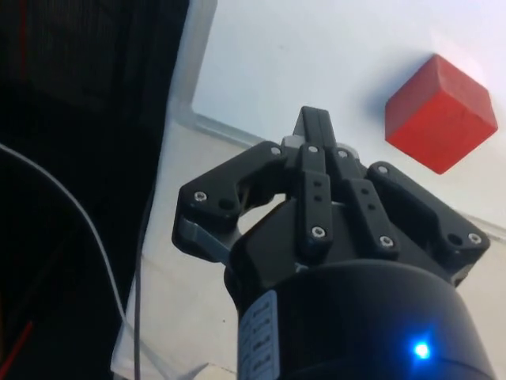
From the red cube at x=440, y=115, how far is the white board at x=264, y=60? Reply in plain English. The distance of the red cube at x=440, y=115 from the white board at x=264, y=60 is about 13.4 centimeters.
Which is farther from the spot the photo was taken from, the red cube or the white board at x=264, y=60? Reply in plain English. Of the red cube and the white board at x=264, y=60, the more distant from the viewpoint is the white board.
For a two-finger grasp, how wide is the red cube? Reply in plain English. Measured across, the red cube comes to 7.1 centimeters.
